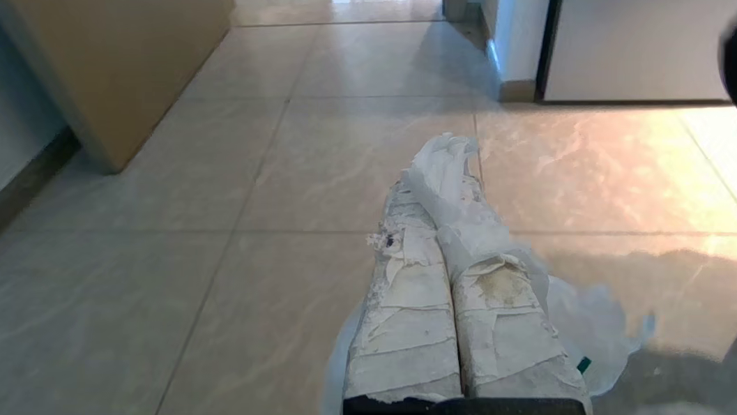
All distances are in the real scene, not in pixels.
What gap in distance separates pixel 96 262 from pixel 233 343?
43.9 cm

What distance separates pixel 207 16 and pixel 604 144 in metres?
1.54

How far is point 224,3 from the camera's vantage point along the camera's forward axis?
1.98m

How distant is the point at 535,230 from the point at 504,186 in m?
0.16

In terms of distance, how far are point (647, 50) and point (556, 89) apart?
26.3 centimetres

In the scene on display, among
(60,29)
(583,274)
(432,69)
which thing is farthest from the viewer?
(432,69)

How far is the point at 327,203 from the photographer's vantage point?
115.6cm

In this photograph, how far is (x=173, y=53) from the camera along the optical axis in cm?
158.5

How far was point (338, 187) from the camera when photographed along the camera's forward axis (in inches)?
47.15

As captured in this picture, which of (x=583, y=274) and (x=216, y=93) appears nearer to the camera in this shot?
(x=583, y=274)

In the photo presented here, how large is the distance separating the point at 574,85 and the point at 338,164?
75.1cm

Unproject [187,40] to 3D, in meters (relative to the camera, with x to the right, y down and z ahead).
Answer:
(-0.648, -0.598, 1.667)

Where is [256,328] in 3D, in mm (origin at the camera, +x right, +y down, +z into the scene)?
(-222, 241, 913)

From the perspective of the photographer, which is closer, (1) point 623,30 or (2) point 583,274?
(2) point 583,274

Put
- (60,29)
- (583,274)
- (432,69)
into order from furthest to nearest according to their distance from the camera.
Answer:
1. (432,69)
2. (60,29)
3. (583,274)

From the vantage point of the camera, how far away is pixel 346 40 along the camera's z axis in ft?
6.07

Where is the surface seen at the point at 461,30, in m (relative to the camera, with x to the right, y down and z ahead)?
(0.383, -0.724, 1.828)

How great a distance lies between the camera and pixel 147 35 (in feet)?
4.72

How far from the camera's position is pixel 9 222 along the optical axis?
1.22 metres

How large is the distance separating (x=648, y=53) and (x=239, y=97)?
1292 millimetres

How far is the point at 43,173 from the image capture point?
131.9cm

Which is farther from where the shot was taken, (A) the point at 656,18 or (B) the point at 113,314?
(A) the point at 656,18

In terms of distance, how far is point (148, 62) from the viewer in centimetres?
144.6
